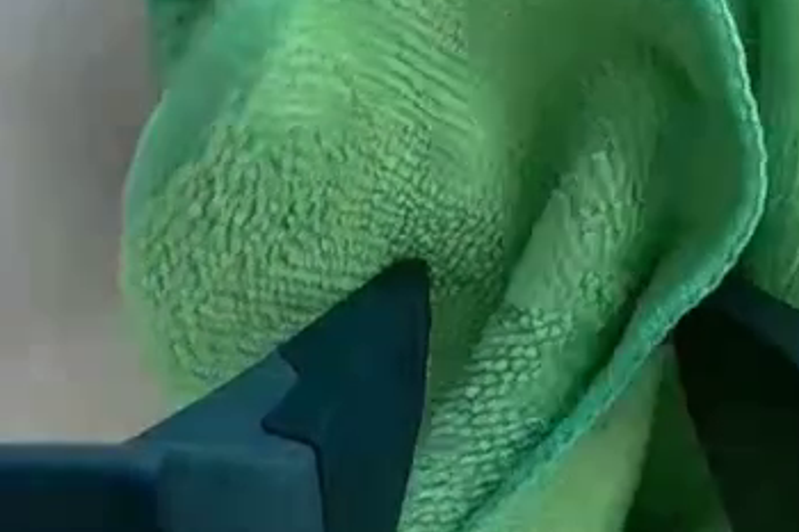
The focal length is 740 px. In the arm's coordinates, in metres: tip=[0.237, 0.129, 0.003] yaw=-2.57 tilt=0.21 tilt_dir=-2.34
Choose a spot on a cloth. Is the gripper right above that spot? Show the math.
Cloth: at (528, 151)
Where the gripper would land: (573, 293)
Error right in the picture ≈ -0.008 m
Error up in the picture ≈ 0.023 m
Picture right, in the arm's axes = (cos(yaw), sin(yaw)) = (cos(-2.57), sin(-2.57)) = (-0.841, -0.541)
Picture up, in the arm's axes = (-sin(yaw), cos(yaw)) = (0.541, -0.841)
Move = error right × picture right + error up × picture up = -0.008 × (-0.841, -0.541) + 0.023 × (0.541, -0.841) = (0.019, -0.015) m
Goal = tip + move = (0.237, 0.129) + (0.019, -0.015) = (0.256, 0.114) m
Length of the move = √(0.019² + (-0.015)²) = 0.024 m
Lined up (within 0.02 m)? 0.024 ≥ 0.02, so no
